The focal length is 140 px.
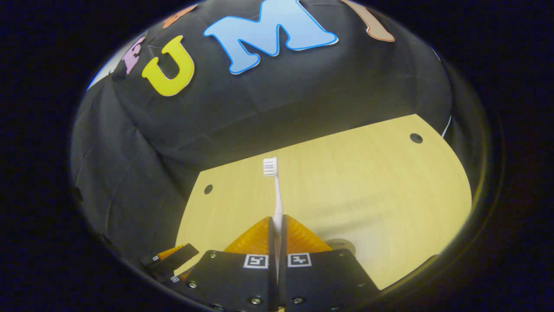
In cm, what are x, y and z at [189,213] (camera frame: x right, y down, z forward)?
(-40.8, 24.3, 58.2)

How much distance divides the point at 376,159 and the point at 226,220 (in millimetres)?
562

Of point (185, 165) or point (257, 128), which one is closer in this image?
point (257, 128)

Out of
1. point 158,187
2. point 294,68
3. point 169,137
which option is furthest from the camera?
point 158,187

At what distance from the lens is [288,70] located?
13.85 inches

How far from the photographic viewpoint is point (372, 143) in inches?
16.23

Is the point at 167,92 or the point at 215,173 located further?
the point at 215,173

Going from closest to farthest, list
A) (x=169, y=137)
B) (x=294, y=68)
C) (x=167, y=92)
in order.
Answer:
(x=294, y=68)
(x=167, y=92)
(x=169, y=137)

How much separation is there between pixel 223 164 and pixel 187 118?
0.368m

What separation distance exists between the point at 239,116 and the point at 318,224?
0.517 m

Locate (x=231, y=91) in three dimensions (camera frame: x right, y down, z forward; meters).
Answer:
(-0.151, -0.327, 0.437)

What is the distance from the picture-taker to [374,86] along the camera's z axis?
12.99 inches

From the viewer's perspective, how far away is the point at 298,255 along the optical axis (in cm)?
7.2

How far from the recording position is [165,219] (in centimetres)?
66.2

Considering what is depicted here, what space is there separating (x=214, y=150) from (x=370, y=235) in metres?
0.773

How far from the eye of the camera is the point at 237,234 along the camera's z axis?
40.1 centimetres

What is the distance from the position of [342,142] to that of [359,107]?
18.0 centimetres

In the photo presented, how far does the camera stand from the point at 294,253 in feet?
0.242

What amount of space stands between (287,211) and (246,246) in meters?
0.342

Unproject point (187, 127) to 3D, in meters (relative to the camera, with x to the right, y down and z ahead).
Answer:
(-0.422, -0.238, 0.587)

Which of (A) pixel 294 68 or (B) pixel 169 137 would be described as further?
(B) pixel 169 137

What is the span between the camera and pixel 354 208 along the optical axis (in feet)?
1.036

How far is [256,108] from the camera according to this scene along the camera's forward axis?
0.494 metres
